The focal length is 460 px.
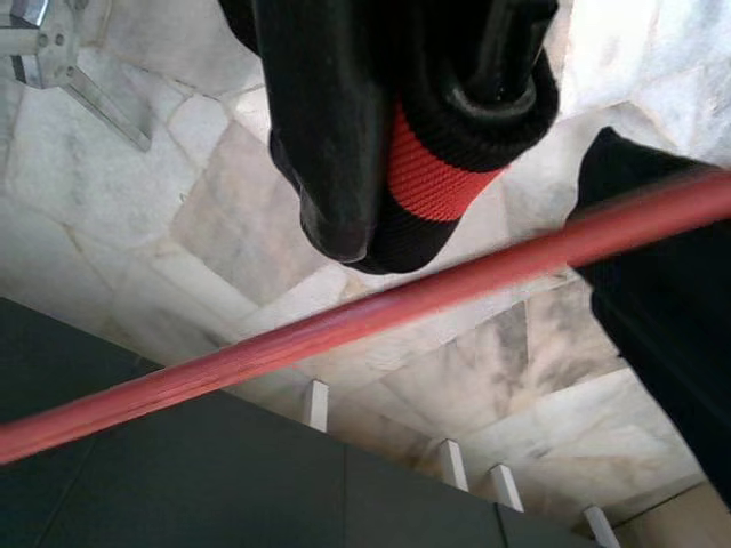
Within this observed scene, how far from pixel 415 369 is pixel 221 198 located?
521 millimetres

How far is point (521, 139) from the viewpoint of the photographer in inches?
2.29

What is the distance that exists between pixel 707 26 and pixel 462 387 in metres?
0.772

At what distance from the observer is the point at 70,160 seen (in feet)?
2.947

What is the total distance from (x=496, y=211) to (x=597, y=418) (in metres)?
0.623

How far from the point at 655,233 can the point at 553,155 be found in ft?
2.779

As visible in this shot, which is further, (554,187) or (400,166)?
(554,187)

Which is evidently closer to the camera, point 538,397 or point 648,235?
point 648,235

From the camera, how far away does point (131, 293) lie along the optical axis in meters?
0.825

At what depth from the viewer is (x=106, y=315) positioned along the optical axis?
85.3cm

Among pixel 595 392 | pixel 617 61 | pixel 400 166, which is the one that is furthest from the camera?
pixel 595 392

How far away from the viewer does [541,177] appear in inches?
33.93

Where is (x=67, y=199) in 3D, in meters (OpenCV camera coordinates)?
(-0.553, -0.126, 0.856)

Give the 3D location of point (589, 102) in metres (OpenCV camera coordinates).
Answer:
(0.381, -0.280, 0.782)

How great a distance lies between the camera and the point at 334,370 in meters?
0.981

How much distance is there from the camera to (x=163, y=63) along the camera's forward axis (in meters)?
0.812

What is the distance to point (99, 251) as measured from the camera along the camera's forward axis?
820 mm

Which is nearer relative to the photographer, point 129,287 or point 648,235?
point 648,235

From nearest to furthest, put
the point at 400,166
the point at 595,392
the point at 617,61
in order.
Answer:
the point at 400,166, the point at 617,61, the point at 595,392

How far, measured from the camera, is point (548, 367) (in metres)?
0.977

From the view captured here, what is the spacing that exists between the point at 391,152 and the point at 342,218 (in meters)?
0.012

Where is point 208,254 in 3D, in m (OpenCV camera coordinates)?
(-0.278, -0.024, 0.820)

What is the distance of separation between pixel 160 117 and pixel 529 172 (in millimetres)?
716
